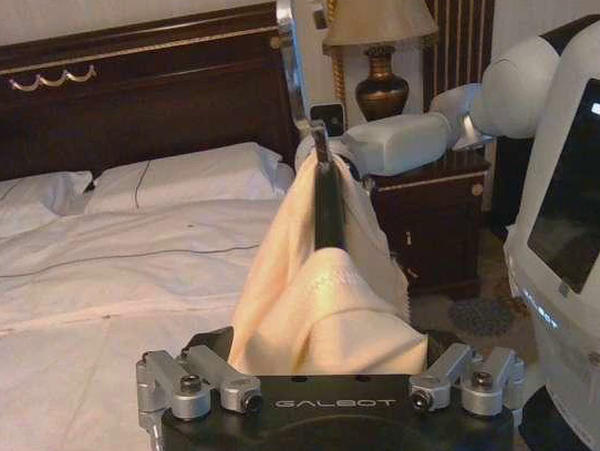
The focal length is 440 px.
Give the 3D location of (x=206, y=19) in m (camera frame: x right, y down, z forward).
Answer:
(-0.368, -0.812, 1.736)

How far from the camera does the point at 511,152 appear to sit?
6.539 feet

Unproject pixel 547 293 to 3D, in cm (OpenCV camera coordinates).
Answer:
(19.9, 5.4, 34.8)

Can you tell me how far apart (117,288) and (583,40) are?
3.399 ft

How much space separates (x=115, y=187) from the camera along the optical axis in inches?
65.54

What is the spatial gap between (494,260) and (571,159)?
1882 mm

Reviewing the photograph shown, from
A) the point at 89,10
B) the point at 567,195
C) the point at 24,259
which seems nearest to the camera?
the point at 567,195

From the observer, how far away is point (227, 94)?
1877mm

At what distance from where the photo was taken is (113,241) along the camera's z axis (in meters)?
1.243

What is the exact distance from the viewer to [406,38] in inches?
59.74

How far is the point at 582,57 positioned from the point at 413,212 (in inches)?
55.15

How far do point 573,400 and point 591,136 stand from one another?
0.807 feet

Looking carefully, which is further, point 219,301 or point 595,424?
point 219,301

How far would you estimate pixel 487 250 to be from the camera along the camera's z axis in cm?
213.4

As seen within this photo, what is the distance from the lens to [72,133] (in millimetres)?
1891

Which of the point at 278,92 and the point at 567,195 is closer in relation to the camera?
the point at 567,195

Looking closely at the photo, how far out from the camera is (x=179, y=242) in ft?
3.966

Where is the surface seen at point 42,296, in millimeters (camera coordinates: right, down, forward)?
(-648, 179, 1088)

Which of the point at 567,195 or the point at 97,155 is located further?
the point at 97,155

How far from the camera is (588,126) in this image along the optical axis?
310 millimetres

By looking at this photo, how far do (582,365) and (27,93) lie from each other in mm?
2095

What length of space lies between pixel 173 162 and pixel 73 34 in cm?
62.2

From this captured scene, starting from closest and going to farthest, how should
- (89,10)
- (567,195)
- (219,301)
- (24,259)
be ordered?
1. (567,195)
2. (219,301)
3. (24,259)
4. (89,10)
